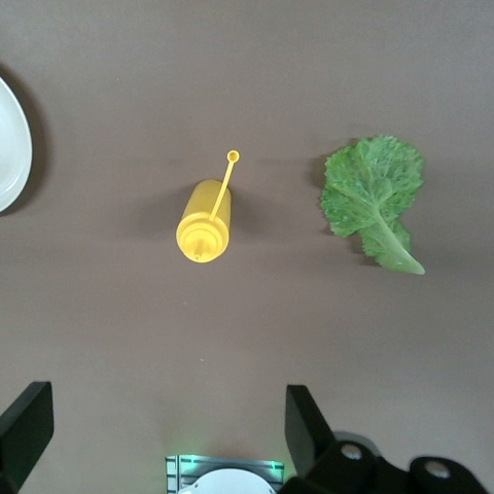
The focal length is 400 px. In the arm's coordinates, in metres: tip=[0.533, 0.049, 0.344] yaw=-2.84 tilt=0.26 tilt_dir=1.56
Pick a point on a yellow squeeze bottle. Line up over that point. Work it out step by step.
Yellow squeeze bottle: at (202, 232)
Going straight down, the gripper lands at: (202, 238)
Offset right in the image ≈ 0.000 m
Offset up in the image ≈ 0.006 m
Image right, in the arm's axes = (cos(yaw), sin(yaw)) = (cos(-2.84), sin(-2.84)) = (-0.955, -0.297)
Image up, in the arm's axes = (-sin(yaw), cos(yaw)) = (0.297, -0.955)
Move = offset right · image right + offset up · image up = 0.000 · (-0.955, -0.297) + 0.006 · (0.297, -0.955) = (0.002, -0.006) m
Goal = tip + move = (0.533, 0.049) + (0.002, -0.006) = (0.535, 0.043) m
Distance to move = √(0.002² + (-0.006)²) = 0.006 m
Lined up already (within 0.02 m)? 0.006 < 0.02, so yes
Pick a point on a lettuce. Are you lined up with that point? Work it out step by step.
Lettuce: at (374, 180)
Going straight down, the gripper lands at: (202, 238)
Offset right in the image ≈ 0.184 m
Offset up in the image ≈ 0.028 m
Image right, in the arm's axes = (cos(yaw), sin(yaw)) = (cos(-2.84), sin(-2.84)) = (-0.955, -0.297)
Image up, in the arm's axes = (-sin(yaw), cos(yaw)) = (0.297, -0.955)
Move = offset right · image right + offset up · image up = 0.184 · (-0.955, -0.297) + 0.028 · (0.297, -0.955) = (-0.167, -0.081) m
Goal = tip + move = (0.533, 0.049) + (-0.167, -0.081) = (0.366, -0.032) m
Distance to move = √((-0.167)² + (-0.081)²) = 0.186 m
Lined up (within 0.02 m)? 0.186 ≥ 0.02, so no
